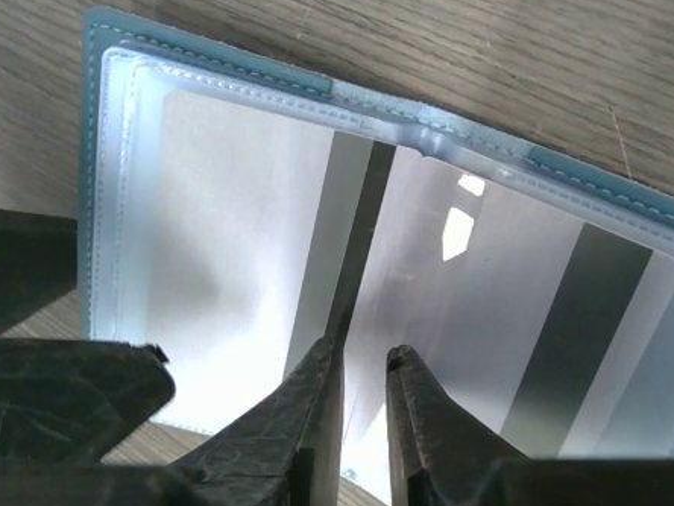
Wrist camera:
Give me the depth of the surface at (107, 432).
128 mm
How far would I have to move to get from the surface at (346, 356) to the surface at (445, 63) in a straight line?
69 mm
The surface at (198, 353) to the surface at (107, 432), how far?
38 mm
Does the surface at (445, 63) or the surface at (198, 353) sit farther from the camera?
the surface at (198, 353)
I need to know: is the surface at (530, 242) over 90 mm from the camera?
yes
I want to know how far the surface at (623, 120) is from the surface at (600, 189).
13 mm
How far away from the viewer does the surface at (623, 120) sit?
116 mm
